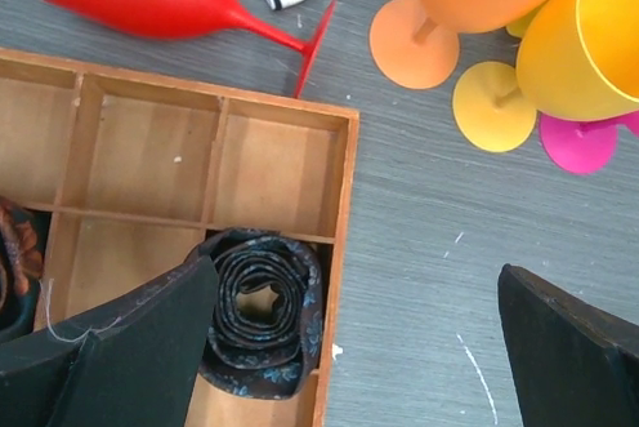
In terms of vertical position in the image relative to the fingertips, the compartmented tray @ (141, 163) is further up.
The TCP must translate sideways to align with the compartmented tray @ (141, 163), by 15.1 cm left.
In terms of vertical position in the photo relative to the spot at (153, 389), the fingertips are further up.
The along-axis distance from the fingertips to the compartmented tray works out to 16.3 cm.
